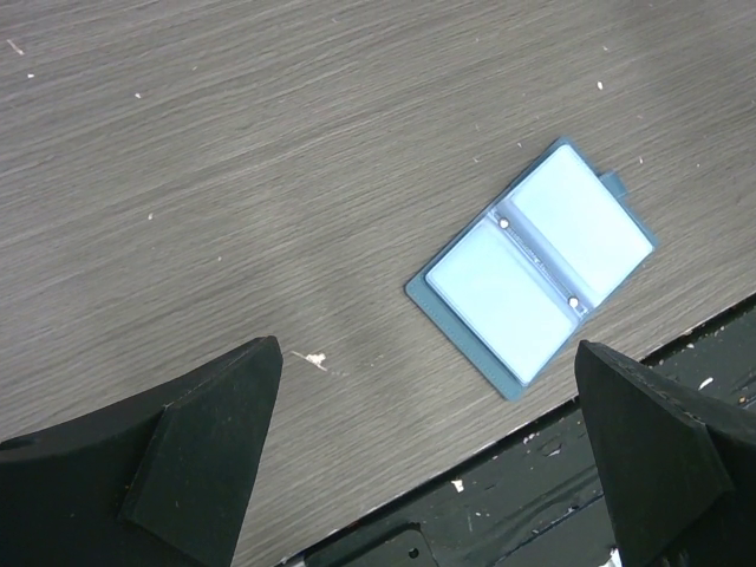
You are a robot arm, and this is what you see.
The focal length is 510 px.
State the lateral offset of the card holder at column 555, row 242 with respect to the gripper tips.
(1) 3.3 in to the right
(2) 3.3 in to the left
1

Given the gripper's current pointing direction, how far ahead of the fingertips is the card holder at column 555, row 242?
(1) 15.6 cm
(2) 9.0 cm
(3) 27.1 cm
1

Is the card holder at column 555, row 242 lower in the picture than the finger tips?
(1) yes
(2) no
2

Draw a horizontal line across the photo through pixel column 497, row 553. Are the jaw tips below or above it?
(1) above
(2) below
1

